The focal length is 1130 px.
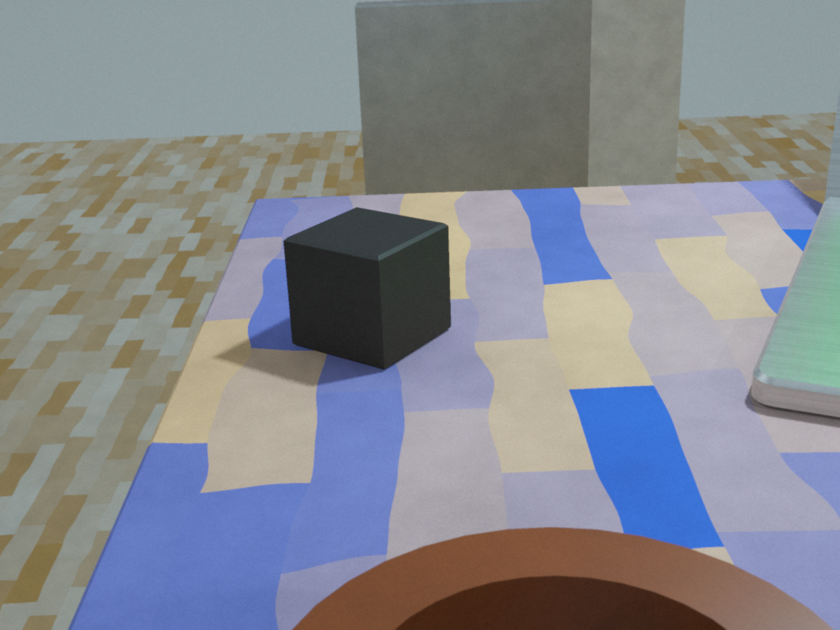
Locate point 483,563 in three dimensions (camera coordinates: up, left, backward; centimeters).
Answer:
(-5.2, -1.3, -23.6)

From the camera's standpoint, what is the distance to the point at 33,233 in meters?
3.60

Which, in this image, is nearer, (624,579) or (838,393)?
(624,579)

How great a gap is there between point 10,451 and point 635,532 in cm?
217.1

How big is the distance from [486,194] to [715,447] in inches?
11.80

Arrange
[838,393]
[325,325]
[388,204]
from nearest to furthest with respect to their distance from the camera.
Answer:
[838,393]
[325,325]
[388,204]

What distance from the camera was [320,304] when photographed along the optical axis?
0.44m

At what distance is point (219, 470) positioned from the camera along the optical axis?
36.9 centimetres

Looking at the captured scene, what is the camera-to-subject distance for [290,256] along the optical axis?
1.445ft

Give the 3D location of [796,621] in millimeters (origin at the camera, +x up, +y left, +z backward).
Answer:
(-58, -72, -215)

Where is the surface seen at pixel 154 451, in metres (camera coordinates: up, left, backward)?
(-0.046, 0.090, -0.382)

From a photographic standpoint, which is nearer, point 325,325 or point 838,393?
point 838,393

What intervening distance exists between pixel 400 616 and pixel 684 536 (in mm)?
132

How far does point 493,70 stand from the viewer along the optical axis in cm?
223.6

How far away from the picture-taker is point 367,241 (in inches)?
16.97

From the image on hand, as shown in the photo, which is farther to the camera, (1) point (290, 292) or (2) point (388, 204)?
(2) point (388, 204)

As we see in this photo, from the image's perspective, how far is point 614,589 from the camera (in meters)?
0.23

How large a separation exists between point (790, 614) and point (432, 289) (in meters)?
0.25

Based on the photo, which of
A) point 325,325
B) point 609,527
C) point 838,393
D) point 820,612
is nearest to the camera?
point 820,612

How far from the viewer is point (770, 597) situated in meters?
0.22

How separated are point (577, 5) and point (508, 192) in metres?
1.65

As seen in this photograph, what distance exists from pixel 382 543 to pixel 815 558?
0.399ft

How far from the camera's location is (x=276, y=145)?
454.4cm
